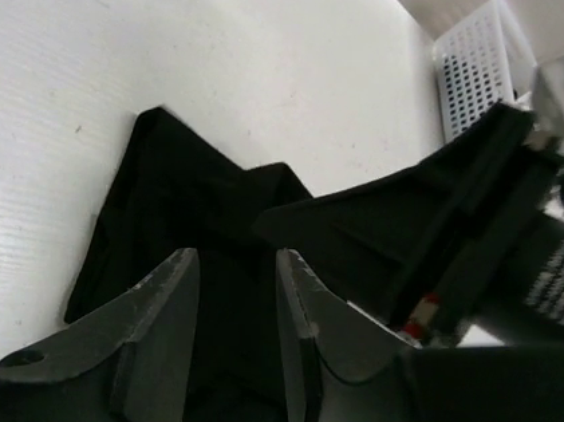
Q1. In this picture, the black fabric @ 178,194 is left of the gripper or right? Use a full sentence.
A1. To bring the tool in line with the black fabric @ 178,194, nudge it left.

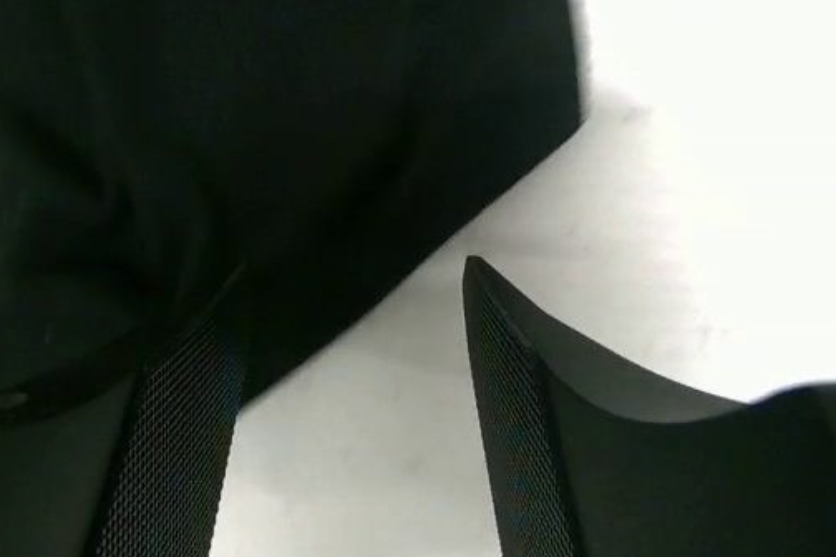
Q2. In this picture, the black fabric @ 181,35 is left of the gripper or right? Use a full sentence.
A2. To bring the tool in line with the black fabric @ 181,35, nudge it left.

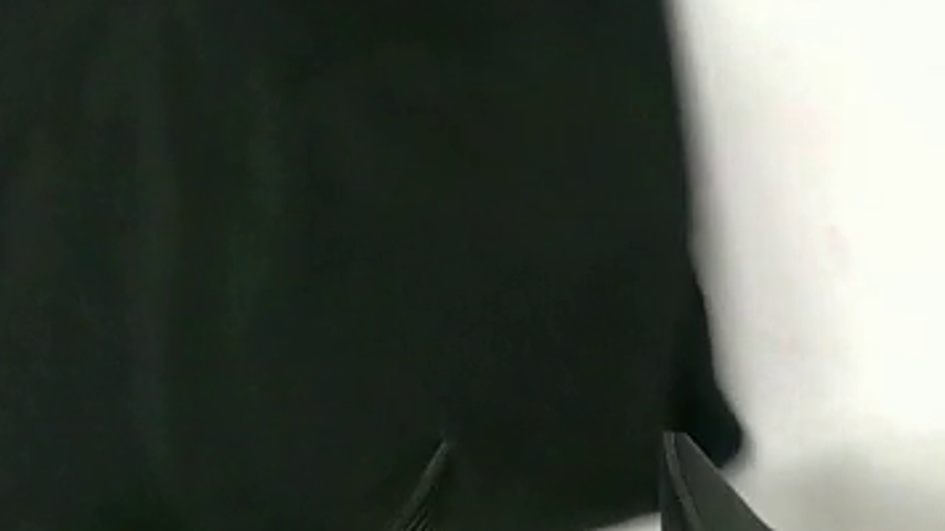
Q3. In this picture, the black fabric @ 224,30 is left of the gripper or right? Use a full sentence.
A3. To bring the tool in line with the black fabric @ 224,30, nudge it left.

